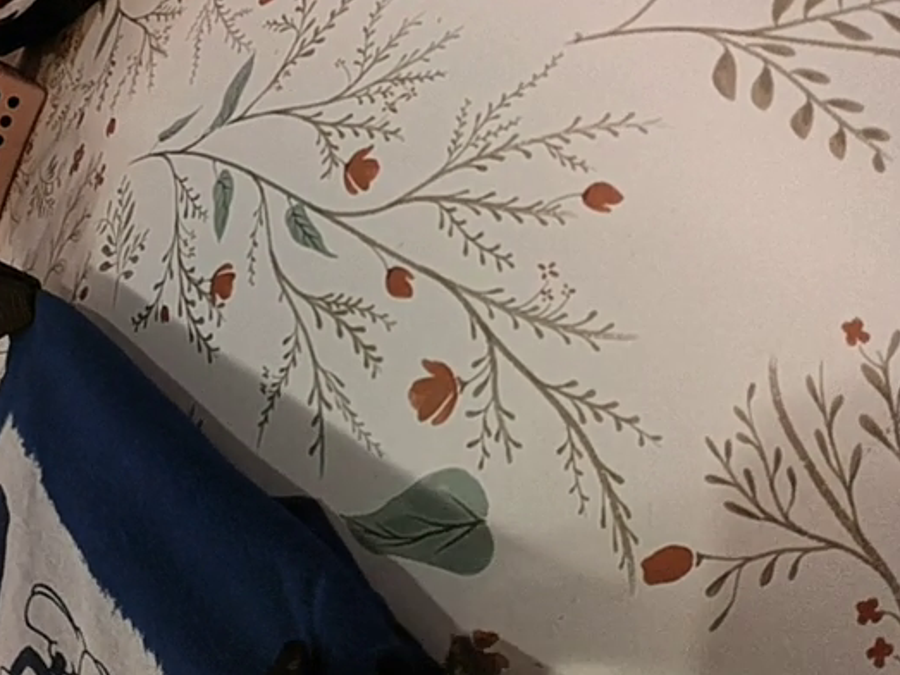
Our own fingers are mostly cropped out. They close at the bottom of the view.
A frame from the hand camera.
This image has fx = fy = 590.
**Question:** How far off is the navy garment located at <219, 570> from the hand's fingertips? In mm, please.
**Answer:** 42 millimetres in a straight line.

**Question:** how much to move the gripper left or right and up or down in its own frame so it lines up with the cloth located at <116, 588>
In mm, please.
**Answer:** It's 67 millimetres left and 24 millimetres down.

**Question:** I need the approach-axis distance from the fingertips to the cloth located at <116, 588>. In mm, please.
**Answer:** The cloth located at <116, 588>: 36 millimetres.

